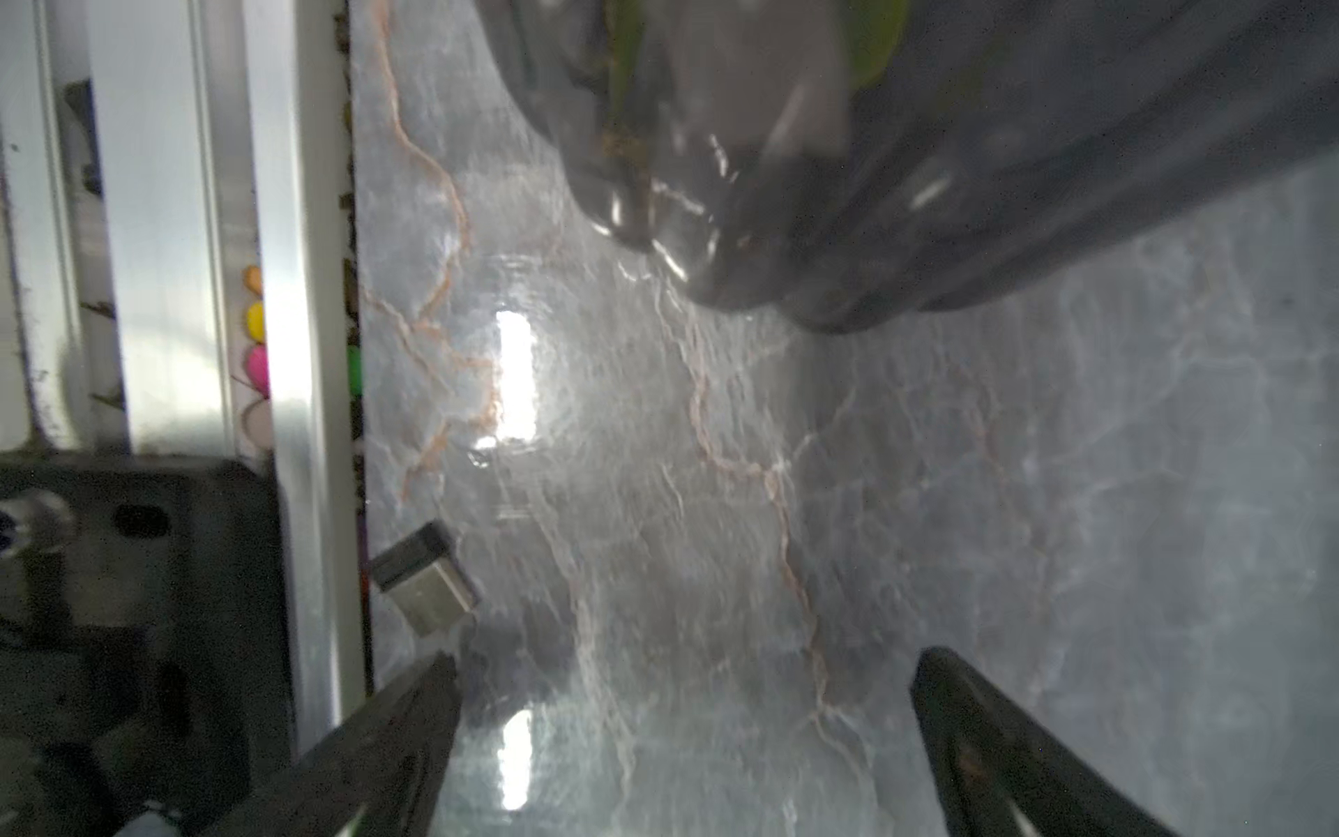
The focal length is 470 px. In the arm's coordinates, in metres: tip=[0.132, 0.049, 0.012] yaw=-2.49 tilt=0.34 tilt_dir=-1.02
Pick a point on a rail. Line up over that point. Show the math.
Rail: pixel (312, 364)
Going straight down, the gripper lands at: (674, 653)
Error right in the picture ≈ -0.074 m
Error up in the picture ≈ 0.059 m
Picture right, in the arm's axes = (cos(yaw), sin(yaw)) = (cos(-2.49), sin(-2.49)) = (-0.795, -0.606)
Picture up, in the arm's axes = (-sin(yaw), cos(yaw)) = (0.606, -0.795)
Move = error right × picture right + error up × picture up = -0.074 × (-0.795, -0.606) + 0.059 × (0.606, -0.795) = (0.095, -0.002) m
New position = tip + move = (0.132, 0.049) + (0.095, -0.002) = (0.227, 0.047) m
Length of the move = √(0.095² + (-0.002)²) = 0.095 m
Lined up before moving (within 0.02 m)? 0.095 ≥ 0.02, so no
